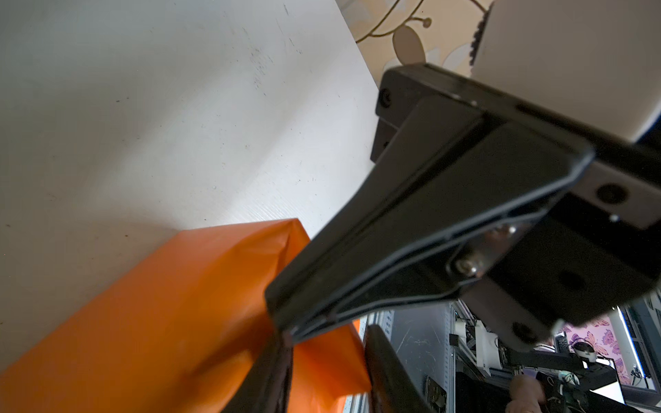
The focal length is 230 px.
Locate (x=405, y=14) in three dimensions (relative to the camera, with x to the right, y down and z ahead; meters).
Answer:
(0.158, -0.379, 0.485)

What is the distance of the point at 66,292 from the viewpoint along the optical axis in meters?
0.137

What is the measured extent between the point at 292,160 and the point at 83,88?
0.186 m

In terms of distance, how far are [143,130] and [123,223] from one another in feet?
0.225

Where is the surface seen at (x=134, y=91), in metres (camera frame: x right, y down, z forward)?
(-0.151, -0.083, 0.176)

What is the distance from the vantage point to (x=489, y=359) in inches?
33.71

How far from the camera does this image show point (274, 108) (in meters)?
0.286

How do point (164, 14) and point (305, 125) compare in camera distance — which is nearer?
point (164, 14)

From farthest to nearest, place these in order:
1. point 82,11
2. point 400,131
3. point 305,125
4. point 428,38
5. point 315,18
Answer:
point 428,38 > point 315,18 > point 305,125 > point 82,11 > point 400,131

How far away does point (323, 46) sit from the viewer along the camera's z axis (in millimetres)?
390

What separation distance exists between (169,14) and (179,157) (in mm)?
122

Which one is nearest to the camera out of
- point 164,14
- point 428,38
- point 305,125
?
point 164,14

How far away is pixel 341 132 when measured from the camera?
39.6 cm

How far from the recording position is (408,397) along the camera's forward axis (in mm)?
60

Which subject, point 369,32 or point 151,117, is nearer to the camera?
point 151,117

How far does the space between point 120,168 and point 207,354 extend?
156 mm

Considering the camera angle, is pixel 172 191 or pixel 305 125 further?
pixel 305 125

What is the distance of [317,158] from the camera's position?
1.106 ft

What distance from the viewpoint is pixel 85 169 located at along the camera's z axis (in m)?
0.150

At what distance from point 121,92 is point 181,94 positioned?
43mm

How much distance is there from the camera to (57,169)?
0.462 feet

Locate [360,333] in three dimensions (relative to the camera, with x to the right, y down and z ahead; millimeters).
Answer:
(47, 185, 357)

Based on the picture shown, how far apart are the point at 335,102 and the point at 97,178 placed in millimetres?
328
